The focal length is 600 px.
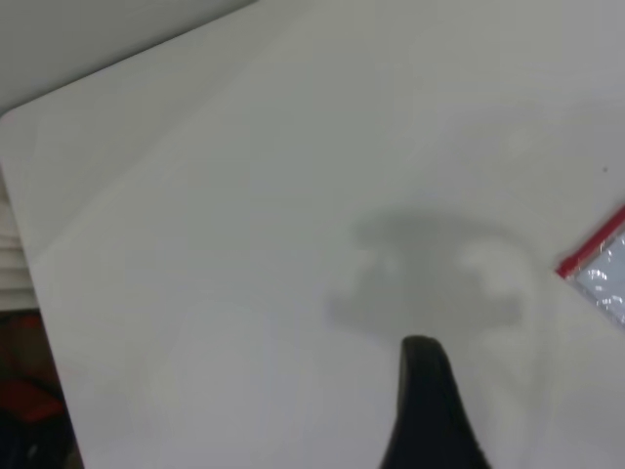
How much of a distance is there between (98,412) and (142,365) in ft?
0.226

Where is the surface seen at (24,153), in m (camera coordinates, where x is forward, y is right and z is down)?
(0.647, -0.315, -0.094)

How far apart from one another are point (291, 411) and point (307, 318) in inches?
3.59

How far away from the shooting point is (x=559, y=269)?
0.527m

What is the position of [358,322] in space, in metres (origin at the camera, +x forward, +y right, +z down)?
(0.565, 0.038, 0.077)

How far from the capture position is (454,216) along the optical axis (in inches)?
21.62

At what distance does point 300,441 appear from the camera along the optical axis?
57.3 cm

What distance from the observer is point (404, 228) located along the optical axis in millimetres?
558

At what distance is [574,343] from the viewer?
52.4 centimetres

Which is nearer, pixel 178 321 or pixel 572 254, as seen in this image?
pixel 572 254

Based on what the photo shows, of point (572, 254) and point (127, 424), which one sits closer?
point (572, 254)

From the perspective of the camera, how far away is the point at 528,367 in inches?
20.93

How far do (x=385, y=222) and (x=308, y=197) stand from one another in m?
0.079

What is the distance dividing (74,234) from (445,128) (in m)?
0.393

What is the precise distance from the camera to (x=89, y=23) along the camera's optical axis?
56.9 cm

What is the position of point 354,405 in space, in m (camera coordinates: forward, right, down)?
(0.563, 0.034, 0.154)

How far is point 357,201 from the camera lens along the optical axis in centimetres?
56.9

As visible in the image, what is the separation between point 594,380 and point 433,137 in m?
0.255

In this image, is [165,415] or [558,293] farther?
[165,415]

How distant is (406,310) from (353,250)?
0.246 ft

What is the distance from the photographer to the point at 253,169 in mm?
592
